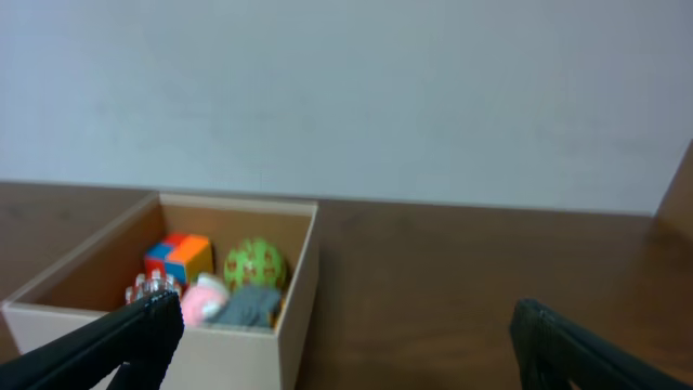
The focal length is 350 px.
Of the surface at (x=334, y=291) and the surface at (x=444, y=92), the more remote from the camera is the surface at (x=444, y=92).
The camera's distance to the surface at (x=629, y=17) comes out to 488 mm.
From the lens, the surface at (x=625, y=112) is about 540 mm away.
The z-distance from the camera to the surface at (x=465, y=114) is 548 mm.
Seen from the camera, the surface at (x=233, y=268) lies at a depth of 345 mm.
In camera coordinates, the surface at (x=102, y=241) has a depth of 304 mm.
